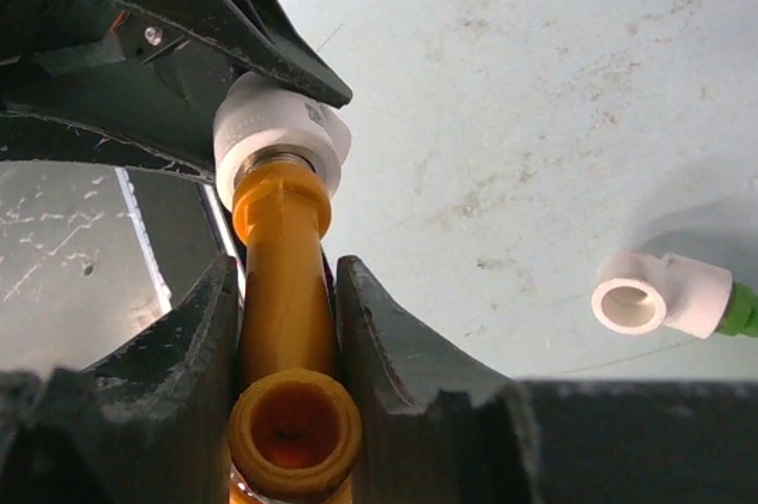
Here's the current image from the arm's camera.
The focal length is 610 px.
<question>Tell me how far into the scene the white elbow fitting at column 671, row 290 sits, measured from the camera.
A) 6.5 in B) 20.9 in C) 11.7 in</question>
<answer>C)</answer>
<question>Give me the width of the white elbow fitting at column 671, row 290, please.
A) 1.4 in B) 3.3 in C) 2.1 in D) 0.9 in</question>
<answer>A)</answer>
